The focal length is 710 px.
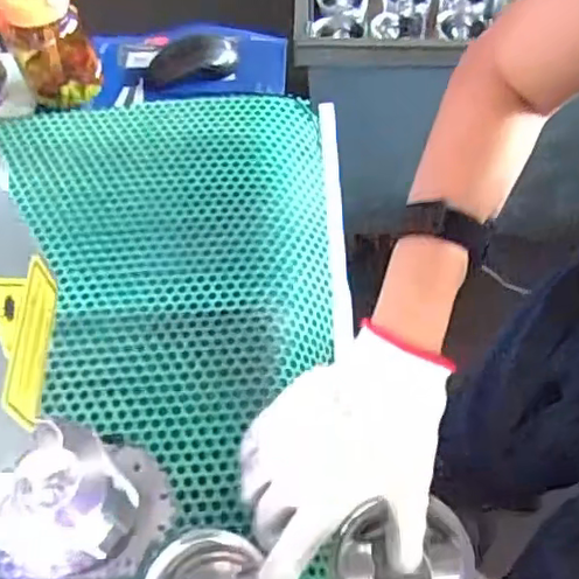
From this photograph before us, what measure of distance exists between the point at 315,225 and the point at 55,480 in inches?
15.07

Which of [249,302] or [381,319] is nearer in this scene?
[381,319]

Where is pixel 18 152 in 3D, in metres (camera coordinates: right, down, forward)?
(-0.309, -0.158, 0.826)

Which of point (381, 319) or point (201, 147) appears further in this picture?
point (201, 147)

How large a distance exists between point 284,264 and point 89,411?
234 mm

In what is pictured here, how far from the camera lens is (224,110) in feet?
2.773

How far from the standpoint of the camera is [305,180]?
2.652 ft

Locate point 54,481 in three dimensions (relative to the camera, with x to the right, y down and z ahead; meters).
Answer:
(-0.165, 0.134, 0.520)

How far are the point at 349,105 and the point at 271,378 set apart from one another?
0.636 metres

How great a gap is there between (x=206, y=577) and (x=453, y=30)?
1.033 meters

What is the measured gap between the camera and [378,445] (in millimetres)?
427

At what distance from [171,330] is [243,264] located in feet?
0.334

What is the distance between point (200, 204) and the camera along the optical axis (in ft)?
2.508

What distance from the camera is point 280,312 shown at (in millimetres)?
695

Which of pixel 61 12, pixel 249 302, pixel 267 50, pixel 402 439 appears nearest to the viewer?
pixel 402 439

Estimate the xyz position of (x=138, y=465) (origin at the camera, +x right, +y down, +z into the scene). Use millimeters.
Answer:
(-127, 148, 620)

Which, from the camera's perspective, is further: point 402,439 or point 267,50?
point 267,50

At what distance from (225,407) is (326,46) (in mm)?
618

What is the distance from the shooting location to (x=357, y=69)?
107.0 centimetres

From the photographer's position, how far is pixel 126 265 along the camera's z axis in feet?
2.384

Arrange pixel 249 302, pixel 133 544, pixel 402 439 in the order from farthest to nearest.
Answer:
pixel 249 302 → pixel 133 544 → pixel 402 439

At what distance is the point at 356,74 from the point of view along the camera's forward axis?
108.0 cm

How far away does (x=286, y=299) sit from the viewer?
0.706 meters
